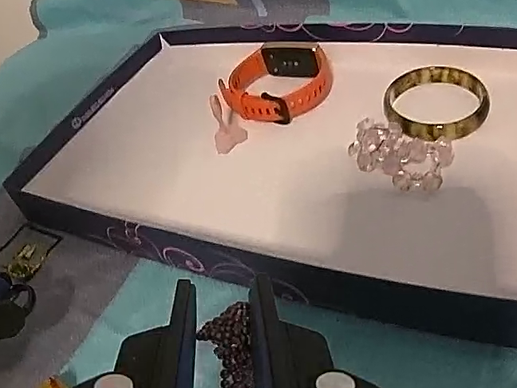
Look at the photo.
Operator: From this photo, how wide is the orange watch? (Unit: centimeters)
Robot: 7.0 cm
Operator: How far away does the orange watch sit from the point where this was shot? (Unit: centimeters)
Robot: 32.4 cm
